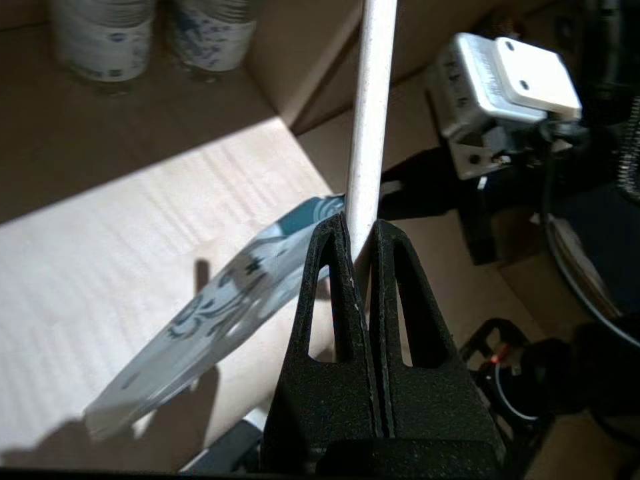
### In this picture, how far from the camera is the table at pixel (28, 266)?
11.4 in

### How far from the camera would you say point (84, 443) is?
10.7 in

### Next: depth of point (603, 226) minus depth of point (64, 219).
33.8 in

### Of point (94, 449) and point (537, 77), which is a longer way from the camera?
Point (94, 449)

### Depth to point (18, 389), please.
10.5 in

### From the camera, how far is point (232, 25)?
13.6 in

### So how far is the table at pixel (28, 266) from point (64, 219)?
1.6 in

